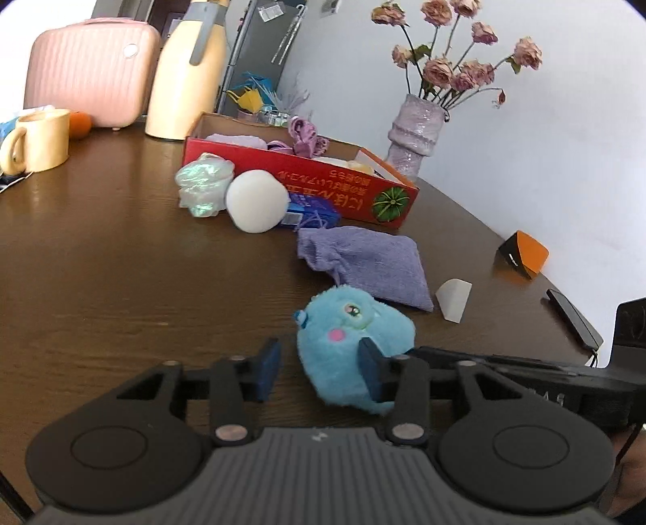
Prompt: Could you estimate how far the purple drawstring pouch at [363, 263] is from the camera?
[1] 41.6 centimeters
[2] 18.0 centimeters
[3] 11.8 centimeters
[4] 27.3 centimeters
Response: 4

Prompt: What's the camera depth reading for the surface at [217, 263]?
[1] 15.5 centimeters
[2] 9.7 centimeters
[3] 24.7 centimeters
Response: 3

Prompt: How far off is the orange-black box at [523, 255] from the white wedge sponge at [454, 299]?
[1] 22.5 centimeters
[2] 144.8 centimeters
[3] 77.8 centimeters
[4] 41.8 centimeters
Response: 4

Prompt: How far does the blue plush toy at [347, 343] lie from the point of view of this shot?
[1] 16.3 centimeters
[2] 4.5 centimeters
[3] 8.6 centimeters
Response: 1

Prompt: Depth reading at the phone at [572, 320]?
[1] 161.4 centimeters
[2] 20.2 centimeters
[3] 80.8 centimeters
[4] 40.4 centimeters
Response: 4

